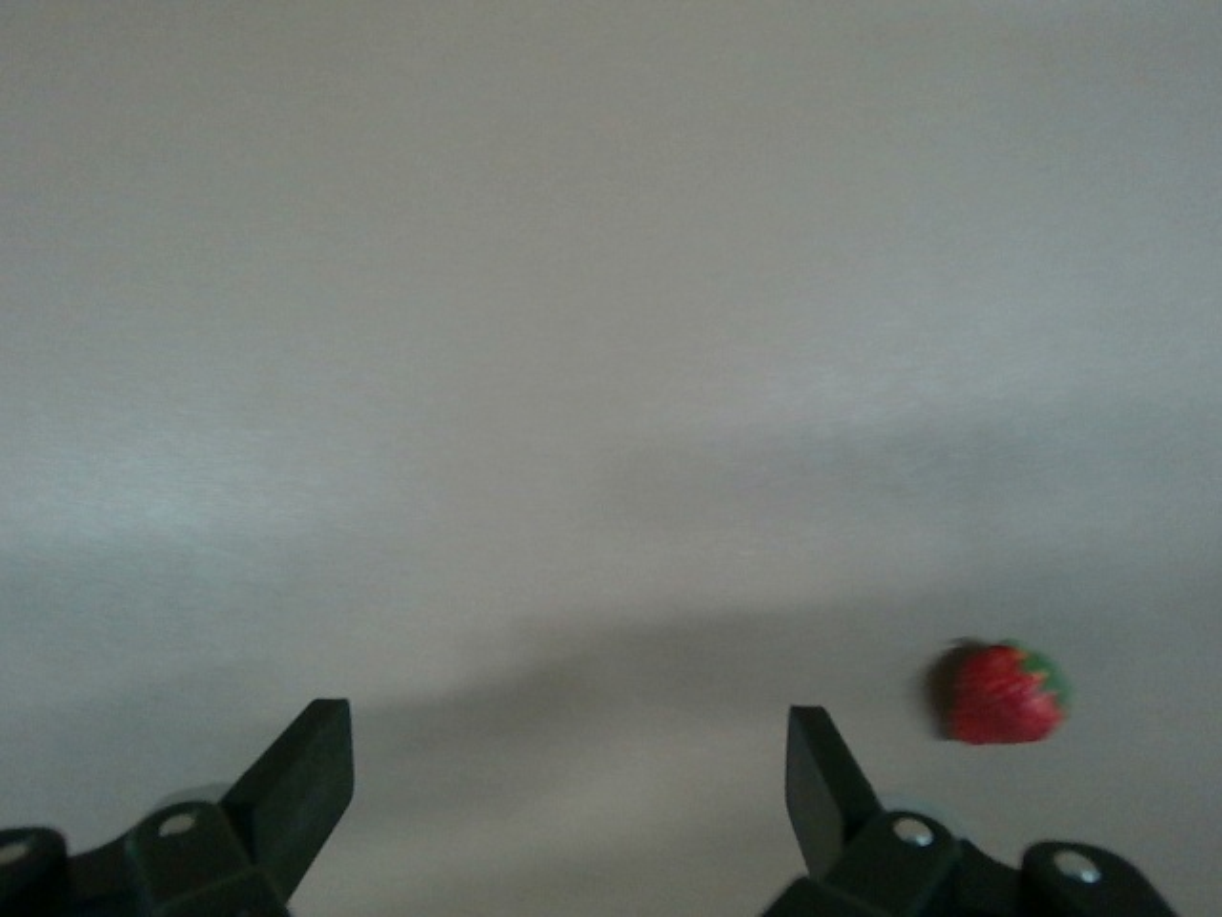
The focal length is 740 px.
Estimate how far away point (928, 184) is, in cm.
26.0
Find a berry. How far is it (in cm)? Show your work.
Position in the image: (997, 690)
Endpoints: (1009, 642), (1009, 742)
Size in the image = 742 − 642 = 100 px
Real size ≈ 3.2 cm
Distance = focal length × real size / size in the image = 740 × 3.2 / 100 = 23.7 cm
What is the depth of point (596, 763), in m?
0.247
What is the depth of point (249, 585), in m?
0.240
